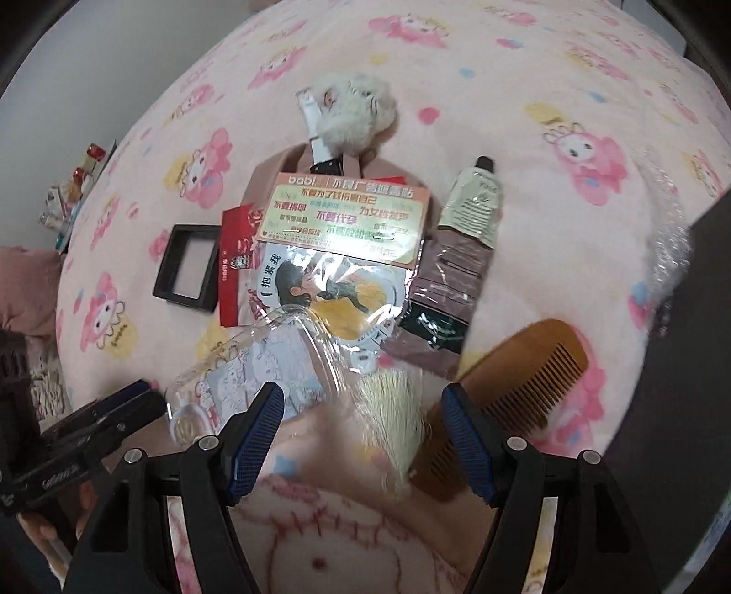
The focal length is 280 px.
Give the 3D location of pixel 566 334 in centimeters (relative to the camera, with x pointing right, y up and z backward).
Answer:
(11.7, -1.3, -13.1)

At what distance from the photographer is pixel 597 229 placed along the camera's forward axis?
0.135 meters

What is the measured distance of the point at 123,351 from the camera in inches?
8.23

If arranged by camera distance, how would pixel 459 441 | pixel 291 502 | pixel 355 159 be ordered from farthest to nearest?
pixel 355 159, pixel 291 502, pixel 459 441

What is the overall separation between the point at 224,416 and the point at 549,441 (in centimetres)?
20.6

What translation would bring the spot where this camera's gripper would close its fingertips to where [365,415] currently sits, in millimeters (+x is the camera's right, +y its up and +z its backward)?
(1, -21, -21)

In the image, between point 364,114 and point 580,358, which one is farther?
point 364,114

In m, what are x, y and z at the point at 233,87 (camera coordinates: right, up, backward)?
(-0.166, 0.288, -0.247)

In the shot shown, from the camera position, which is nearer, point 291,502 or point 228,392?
point 291,502

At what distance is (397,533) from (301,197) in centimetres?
21.5

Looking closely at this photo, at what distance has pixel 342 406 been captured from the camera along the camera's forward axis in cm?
15.5

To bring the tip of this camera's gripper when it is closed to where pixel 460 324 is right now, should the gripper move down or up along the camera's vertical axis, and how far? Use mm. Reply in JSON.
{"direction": "up", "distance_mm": 30}

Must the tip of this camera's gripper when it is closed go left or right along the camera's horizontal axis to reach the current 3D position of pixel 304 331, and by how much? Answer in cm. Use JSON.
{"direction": "left", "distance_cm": 3.7}

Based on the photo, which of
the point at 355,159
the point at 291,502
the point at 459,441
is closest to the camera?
the point at 459,441

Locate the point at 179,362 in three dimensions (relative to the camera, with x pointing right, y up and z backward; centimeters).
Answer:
(-15.2, -4.2, -19.6)

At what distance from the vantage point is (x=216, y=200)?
0.212 meters

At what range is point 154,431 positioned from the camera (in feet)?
0.628

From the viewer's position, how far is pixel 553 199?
5.81 inches

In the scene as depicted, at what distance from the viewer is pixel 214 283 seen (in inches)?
7.69

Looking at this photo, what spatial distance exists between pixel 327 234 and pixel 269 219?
0.150 feet

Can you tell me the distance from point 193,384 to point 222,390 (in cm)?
3.5

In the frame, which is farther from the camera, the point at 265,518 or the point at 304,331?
the point at 304,331

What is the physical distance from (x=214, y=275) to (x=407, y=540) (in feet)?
0.726

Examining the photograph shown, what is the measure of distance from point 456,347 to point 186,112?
17.70 inches

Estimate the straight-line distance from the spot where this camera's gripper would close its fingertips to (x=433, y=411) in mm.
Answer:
43

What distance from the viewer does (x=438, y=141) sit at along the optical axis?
0.569ft

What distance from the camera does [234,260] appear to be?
185 mm
